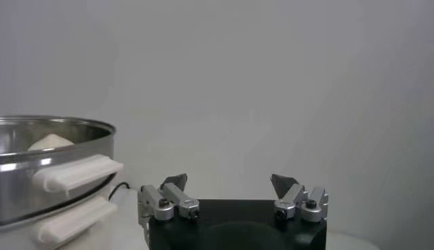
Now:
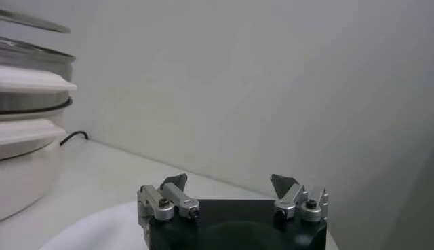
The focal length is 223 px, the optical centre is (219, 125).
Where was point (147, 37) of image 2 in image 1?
[172, 87]
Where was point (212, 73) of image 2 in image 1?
[239, 112]
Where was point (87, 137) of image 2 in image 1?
[128, 187]
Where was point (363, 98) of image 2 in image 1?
[404, 118]
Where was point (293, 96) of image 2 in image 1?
[326, 125]
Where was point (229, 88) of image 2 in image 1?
[258, 125]
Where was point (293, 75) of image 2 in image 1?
[322, 103]
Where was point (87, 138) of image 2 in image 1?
[128, 188]
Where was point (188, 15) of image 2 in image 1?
[208, 62]
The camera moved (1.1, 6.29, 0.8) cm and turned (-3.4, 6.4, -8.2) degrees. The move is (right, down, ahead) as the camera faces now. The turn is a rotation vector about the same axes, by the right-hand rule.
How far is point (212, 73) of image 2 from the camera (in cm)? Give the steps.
Same point in image 1: (239, 112)
Lens distortion: small
Without the rotation = (239, 112) rotated by (3.4, -6.4, 8.2) degrees = (217, 100)
Disparity in y = 100 - 73 = 27 px
Pixels from centre = 100 - 125 = -25 px
Depth = (focal length · move down - pixels from centre · move ahead) / disparity = (223 · 6.29 - (-25) · 0.8) / 27 = (1402.67 - (-20)) / 27 = 1422.67 / 27 = 52.7 cm
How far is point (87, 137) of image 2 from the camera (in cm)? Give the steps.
Same point in image 1: (128, 187)
Lens distortion: small
Without the rotation = (128, 187) rotated by (3.4, -6.4, 8.2) degrees = (91, 160)
Disparity in y = 160 - 137 = 23 px
Pixels from centre = 160 - 125 = 35 px
Depth = (focal length · move down - pixels from centre · move ahead) / disparity = (223 · 6.29 - 35 · 0.8) / 23 = (1402.67 - 28) / 23 = 1374.67 / 23 = 59.8 cm
